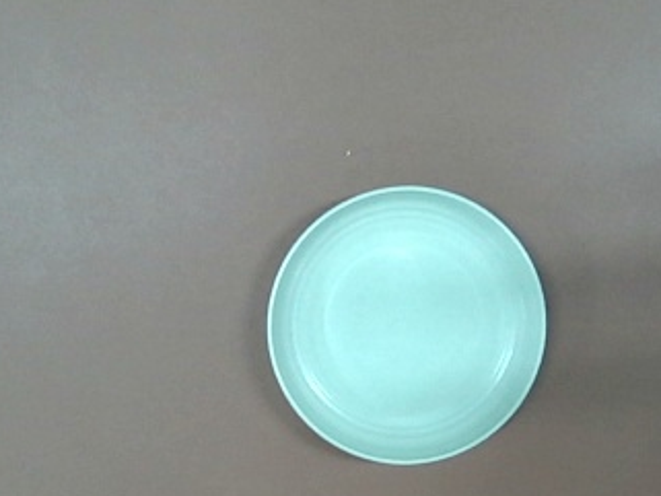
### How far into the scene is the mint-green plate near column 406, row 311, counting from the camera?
54.5 centimetres

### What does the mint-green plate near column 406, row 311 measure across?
18.4 centimetres

